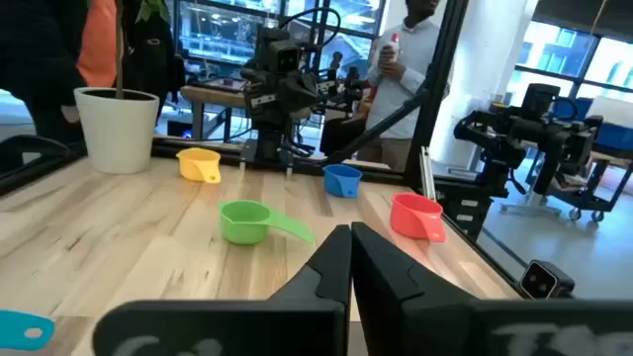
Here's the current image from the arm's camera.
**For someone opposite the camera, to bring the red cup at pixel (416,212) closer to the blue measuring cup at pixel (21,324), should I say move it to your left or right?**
right

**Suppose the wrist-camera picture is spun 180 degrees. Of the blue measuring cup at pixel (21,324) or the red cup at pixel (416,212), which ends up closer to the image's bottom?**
the red cup

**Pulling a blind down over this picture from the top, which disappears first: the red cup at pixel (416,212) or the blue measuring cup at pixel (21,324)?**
the red cup

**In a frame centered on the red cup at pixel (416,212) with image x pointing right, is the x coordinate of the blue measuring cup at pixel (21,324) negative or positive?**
negative

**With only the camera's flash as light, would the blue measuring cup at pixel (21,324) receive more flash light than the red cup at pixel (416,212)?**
yes

